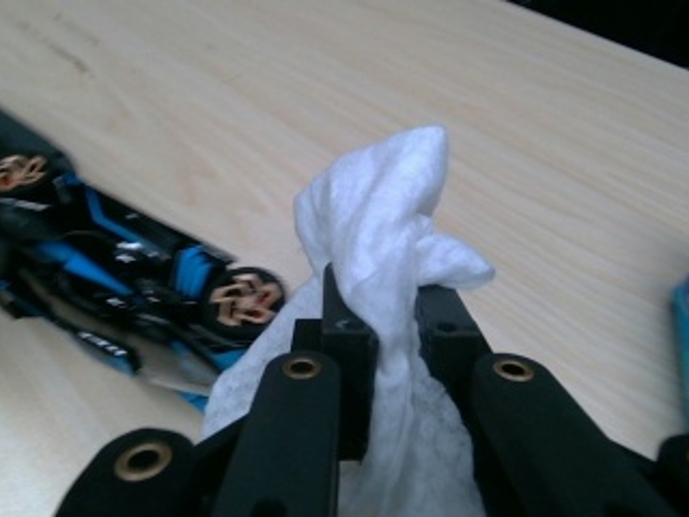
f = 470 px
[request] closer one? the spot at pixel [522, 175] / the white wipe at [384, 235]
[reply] the white wipe at [384, 235]
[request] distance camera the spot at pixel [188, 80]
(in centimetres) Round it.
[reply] 30 cm
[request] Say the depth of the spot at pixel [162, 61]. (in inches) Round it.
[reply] 12 in
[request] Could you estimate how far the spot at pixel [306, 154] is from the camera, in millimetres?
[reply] 262 mm
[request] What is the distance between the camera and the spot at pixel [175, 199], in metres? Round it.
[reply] 0.23 m
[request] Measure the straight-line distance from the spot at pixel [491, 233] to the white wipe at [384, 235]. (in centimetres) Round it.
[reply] 16 cm
